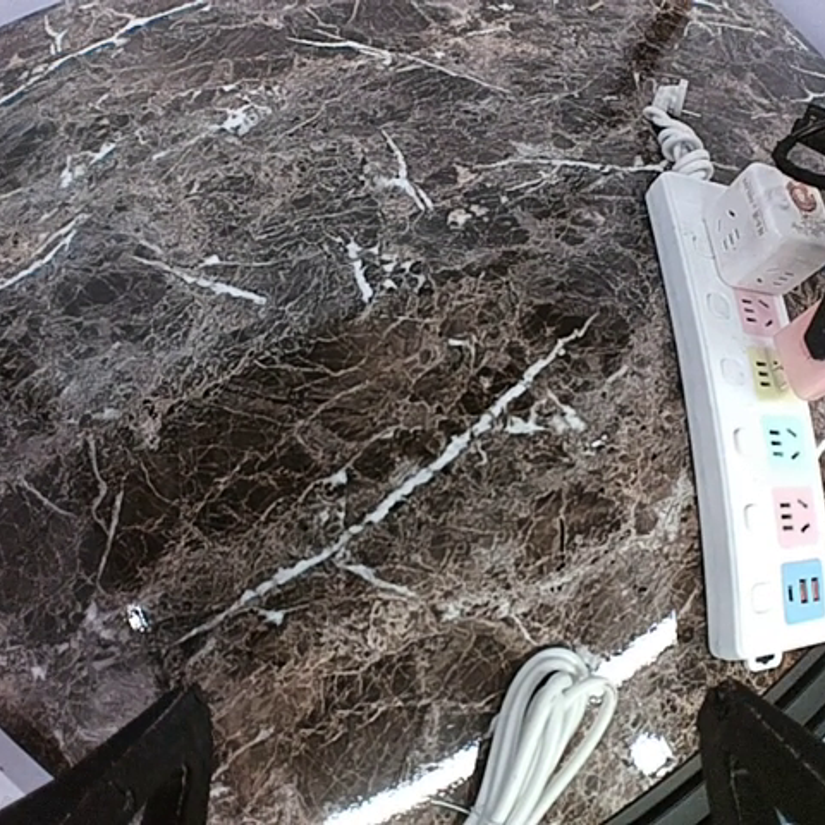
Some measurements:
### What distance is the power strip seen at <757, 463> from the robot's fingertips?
25.8 cm in a straight line.

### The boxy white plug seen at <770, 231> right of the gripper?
Yes.

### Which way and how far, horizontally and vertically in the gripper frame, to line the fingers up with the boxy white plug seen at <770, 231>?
It's 16.9 cm right and 6.6 cm up in the gripper's frame.

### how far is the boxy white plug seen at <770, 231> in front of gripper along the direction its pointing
Around 22.9 cm forward.

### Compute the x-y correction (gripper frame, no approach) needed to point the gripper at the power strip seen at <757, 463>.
The alignment correction needed for the power strip seen at <757, 463> in the tool frame is 16.3 cm right and 5.4 cm down.

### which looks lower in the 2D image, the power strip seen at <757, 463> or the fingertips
The fingertips are lower in the 2D image.

